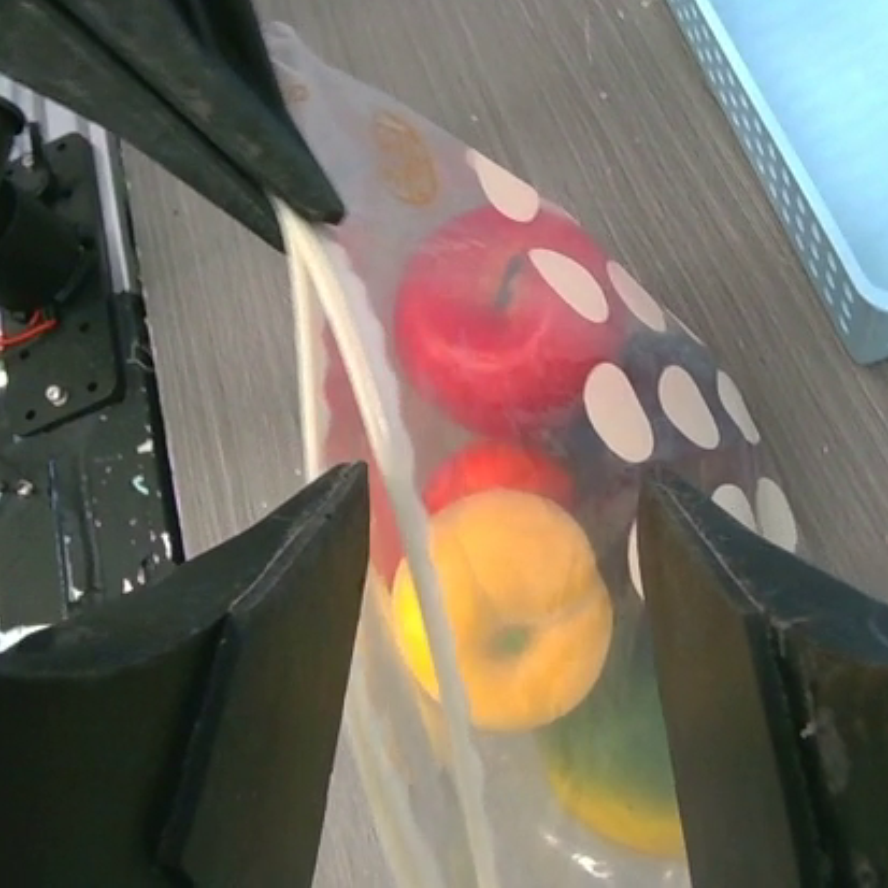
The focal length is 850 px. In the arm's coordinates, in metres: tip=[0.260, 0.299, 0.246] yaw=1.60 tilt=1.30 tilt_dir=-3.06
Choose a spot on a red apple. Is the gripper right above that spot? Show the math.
Red apple: pixel (508, 317)
Where the gripper would land: (621, 640)
Gap right in the image ~ -0.006 m
Gap up in the image ~ 0.055 m
Image right, in the arm's axes = (cos(yaw), sin(yaw)) = (cos(1.60), sin(1.60)) = (-0.029, 1.000)
Image up, in the arm's axes = (-sin(yaw), cos(yaw)) = (-1.000, -0.029)
Move = gap right * image right + gap up * image up = -0.006 * (-0.029, 1.000) + 0.055 * (-1.000, -0.029) = (-0.055, -0.008) m
Goal = tip + move = (0.260, 0.299) + (-0.055, -0.008) = (0.205, 0.291) m
Length of the move = sqrt((-0.055)**2 + (-0.008)**2) = 0.056 m
Lined up (within 0.02 m)? 0.056 >= 0.02, so no
